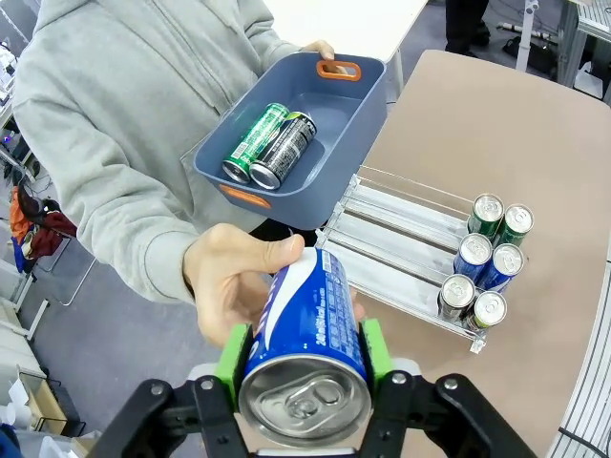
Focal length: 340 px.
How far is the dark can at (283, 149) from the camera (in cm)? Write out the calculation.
Real size ≈ 4.8 cm
Edges: (271, 141), (297, 160)
Size in pixels = √((297 − 271)² + (160 − 141)²) = 32 px
Distance from the camera = focal length × real size / size in pixels = 340 × 4.8 / 32 = 51.0 cm
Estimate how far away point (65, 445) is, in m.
1.05
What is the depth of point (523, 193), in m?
0.63
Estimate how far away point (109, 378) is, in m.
1.67
